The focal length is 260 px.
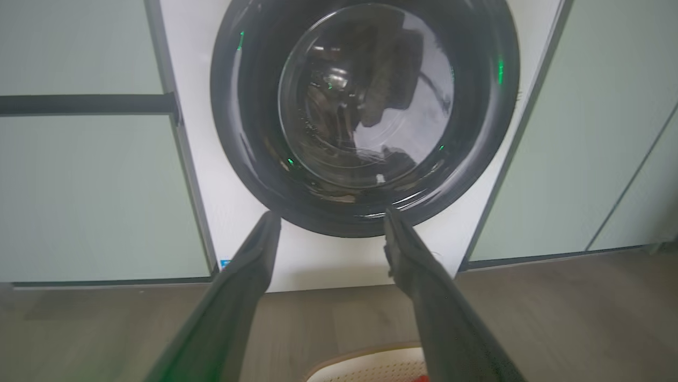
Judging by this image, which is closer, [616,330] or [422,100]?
[422,100]

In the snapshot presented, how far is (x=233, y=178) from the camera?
1.585ft

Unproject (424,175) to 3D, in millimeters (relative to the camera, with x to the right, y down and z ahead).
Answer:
(163, -30, 507)

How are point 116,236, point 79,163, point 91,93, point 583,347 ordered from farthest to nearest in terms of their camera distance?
point 583,347
point 116,236
point 79,163
point 91,93

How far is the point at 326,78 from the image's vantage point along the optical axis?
1.388 ft

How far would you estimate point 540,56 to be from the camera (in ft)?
1.472

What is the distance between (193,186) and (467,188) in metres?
0.522

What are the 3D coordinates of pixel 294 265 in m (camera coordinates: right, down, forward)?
(-0.102, 0.171, 0.615)

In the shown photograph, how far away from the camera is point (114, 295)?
2.121 ft

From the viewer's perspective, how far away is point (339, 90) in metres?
0.437

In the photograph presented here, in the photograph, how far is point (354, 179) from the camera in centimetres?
51.4

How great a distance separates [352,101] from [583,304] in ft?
2.819

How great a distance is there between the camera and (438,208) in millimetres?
529

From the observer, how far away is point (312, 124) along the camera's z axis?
0.460 meters

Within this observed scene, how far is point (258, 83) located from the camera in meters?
0.392

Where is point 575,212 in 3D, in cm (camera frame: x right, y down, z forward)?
(62.2, 5.7, 67.8)

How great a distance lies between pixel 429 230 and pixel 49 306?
3.055 feet

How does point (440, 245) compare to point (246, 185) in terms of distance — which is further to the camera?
point (440, 245)

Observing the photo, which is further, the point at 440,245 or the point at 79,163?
the point at 440,245

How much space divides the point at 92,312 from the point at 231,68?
0.676 m

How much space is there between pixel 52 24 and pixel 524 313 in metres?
1.098

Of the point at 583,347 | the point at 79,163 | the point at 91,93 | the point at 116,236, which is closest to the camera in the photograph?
the point at 91,93

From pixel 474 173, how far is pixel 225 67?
1.517 ft
